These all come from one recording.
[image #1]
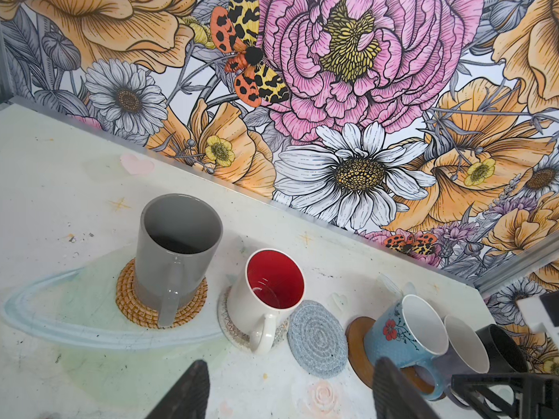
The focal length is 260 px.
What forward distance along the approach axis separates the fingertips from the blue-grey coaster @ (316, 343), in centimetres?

22 cm.

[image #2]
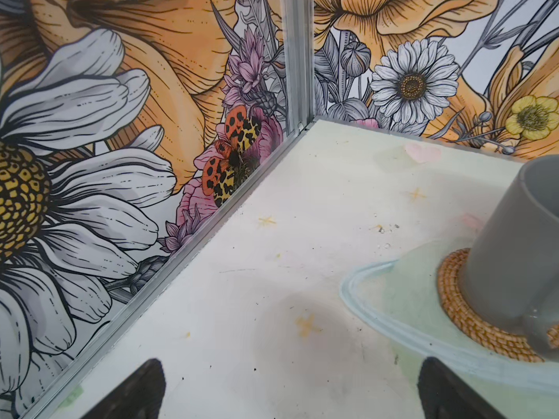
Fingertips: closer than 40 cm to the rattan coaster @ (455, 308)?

Yes.

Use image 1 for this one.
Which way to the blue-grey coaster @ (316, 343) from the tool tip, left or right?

Right.

